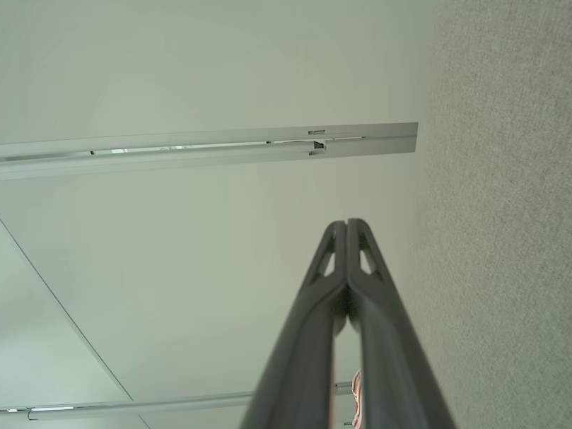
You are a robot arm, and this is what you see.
Of the two, pixel [425, 156] and pixel [566, 382], which is closest to the camera?
The nearer one is pixel [566, 382].

I'd like to know the distance between pixel [565, 383] and pixel [425, 156]. (in cm)
About 25.2 centimetres.

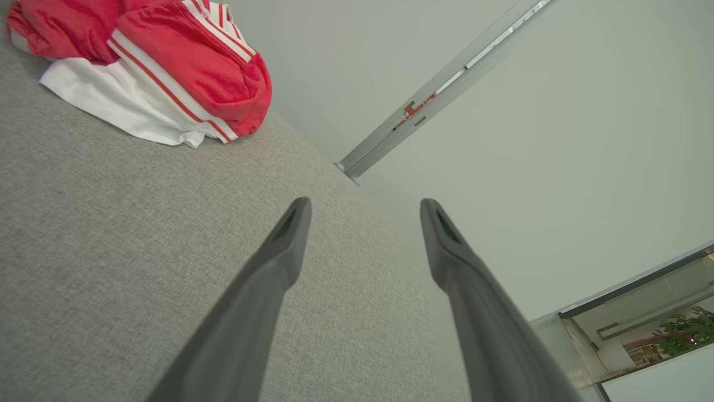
Of the two, pixel [68, 358] and pixel [223, 200], which is closest to the camera?
The nearer one is pixel [68, 358].

I'd like to know the distance between pixel [478, 221] and pixel [657, 75]. (in cm)
About 55.8 centimetres.

